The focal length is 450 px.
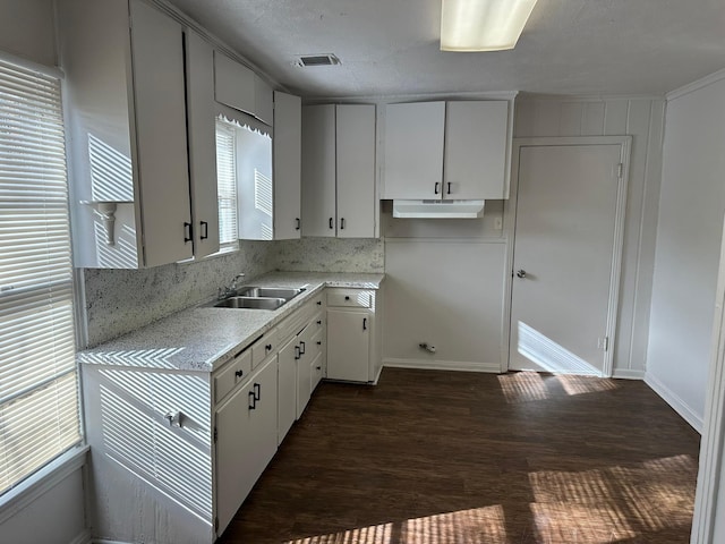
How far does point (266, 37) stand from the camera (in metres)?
2.50

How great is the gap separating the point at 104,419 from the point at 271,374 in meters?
0.84

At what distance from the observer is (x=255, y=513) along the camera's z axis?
2.27m

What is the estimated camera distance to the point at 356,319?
12.5ft

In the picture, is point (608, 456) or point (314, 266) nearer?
point (608, 456)

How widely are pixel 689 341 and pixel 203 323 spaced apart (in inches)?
134

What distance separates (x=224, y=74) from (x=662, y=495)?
334 centimetres

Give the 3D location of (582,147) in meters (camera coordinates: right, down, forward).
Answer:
(1.89, -1.06, 3.88)

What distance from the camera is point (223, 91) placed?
2.58 m

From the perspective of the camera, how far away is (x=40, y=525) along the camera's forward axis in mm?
1799

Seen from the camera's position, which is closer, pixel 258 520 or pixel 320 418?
pixel 258 520

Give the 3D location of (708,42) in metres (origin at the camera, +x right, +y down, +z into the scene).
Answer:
(1.92, -1.27, 2.51)

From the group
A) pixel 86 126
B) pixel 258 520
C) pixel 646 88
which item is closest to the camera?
pixel 86 126

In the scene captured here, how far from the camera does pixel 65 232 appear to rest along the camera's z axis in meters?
1.88

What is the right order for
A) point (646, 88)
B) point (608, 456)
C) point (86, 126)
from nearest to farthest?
point (86, 126) < point (608, 456) < point (646, 88)

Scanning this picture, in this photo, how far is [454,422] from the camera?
3.26 metres

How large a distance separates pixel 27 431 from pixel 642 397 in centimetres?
409

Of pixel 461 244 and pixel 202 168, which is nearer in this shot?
pixel 202 168

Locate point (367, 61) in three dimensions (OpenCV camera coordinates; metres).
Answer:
(0.03, -1.34, 2.89)

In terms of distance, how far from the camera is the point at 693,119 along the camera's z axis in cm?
336

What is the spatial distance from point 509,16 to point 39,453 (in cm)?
279

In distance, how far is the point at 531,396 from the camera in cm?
371

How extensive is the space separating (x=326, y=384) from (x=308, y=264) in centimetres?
115
